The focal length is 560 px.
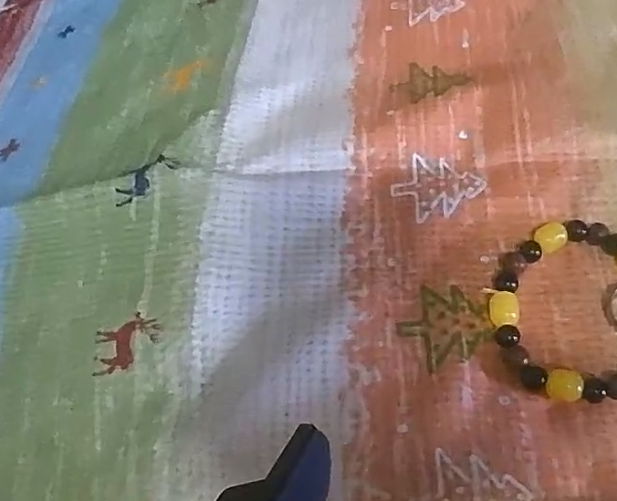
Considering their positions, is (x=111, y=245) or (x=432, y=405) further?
(x=111, y=245)

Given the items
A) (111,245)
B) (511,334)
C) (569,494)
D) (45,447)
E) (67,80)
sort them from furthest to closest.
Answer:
(67,80)
(111,245)
(45,447)
(511,334)
(569,494)

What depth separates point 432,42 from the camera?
0.292m

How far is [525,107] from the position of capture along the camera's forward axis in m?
0.256

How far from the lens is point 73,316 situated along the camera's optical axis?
9.89 inches

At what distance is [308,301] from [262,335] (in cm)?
2.3

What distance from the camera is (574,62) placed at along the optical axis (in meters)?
0.265

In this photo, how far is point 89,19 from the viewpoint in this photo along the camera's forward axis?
15.36 inches

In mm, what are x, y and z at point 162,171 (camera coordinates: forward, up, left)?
(277, 40, 76)

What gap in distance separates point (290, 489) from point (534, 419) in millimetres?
123

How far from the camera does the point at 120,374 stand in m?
0.230

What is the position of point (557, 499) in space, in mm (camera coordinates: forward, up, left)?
(168, -88, -83)

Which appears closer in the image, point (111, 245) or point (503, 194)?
point (503, 194)

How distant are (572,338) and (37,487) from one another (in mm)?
237

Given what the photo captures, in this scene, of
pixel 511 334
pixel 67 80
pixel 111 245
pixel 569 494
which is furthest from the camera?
pixel 67 80

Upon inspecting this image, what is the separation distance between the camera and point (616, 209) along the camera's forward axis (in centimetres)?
21.9

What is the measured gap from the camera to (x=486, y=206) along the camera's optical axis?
9.24 inches

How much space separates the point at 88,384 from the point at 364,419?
12.5 centimetres

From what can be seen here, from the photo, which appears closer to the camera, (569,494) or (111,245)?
(569,494)

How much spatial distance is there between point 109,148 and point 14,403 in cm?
14.2

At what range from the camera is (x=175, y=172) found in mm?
274

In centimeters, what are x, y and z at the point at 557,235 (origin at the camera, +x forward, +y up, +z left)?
(21.9, 0.7, -10.3)

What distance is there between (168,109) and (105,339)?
0.132 m
